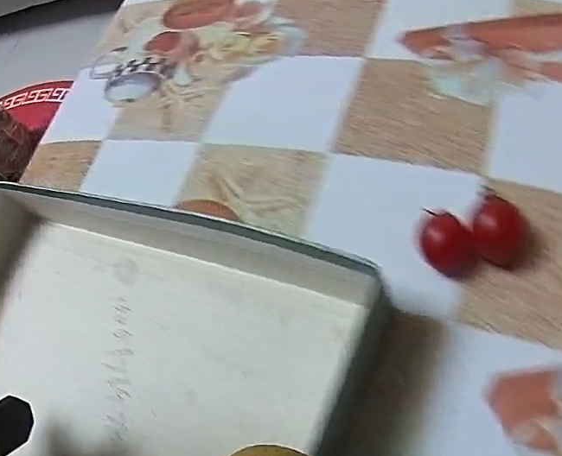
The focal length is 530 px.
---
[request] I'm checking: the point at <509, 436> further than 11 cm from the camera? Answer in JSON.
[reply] {"estimate": true}
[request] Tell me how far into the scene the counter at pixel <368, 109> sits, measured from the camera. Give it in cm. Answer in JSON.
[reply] {"estimate_cm": 23.6}
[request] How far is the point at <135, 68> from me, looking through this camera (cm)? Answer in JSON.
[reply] {"estimate_cm": 31.1}
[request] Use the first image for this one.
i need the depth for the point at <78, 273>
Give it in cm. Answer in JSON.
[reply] {"estimate_cm": 23.9}
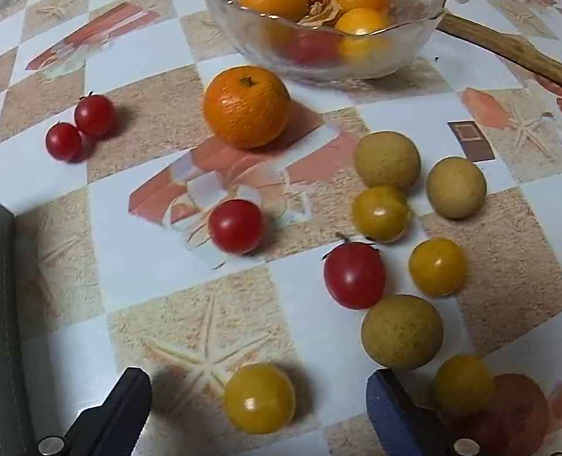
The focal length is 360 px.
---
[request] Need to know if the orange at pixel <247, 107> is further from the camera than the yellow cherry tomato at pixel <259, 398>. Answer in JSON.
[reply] {"estimate": true}
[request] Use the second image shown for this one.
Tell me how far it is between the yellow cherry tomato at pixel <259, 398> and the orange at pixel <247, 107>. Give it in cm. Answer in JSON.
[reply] {"estimate_cm": 10.5}
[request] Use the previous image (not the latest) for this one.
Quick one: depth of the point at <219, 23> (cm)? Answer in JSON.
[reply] {"estimate_cm": 30.6}
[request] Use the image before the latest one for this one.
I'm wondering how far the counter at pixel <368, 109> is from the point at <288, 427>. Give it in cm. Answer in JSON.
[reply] {"estimate_cm": 14.3}
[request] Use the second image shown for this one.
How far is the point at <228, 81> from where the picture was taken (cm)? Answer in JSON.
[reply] {"estimate_cm": 13.8}
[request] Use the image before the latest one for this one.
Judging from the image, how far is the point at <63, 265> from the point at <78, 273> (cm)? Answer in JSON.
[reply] {"estimate_cm": 1.4}
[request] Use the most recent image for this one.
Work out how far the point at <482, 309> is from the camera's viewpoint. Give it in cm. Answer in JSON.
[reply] {"estimate_cm": 12.8}
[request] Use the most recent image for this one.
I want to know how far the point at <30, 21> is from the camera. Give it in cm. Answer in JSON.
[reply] {"estimate_cm": 22.9}
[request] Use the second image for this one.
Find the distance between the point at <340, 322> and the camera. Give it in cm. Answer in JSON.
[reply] {"estimate_cm": 12.6}
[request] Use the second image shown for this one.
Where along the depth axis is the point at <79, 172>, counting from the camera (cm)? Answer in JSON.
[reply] {"estimate_cm": 15.6}
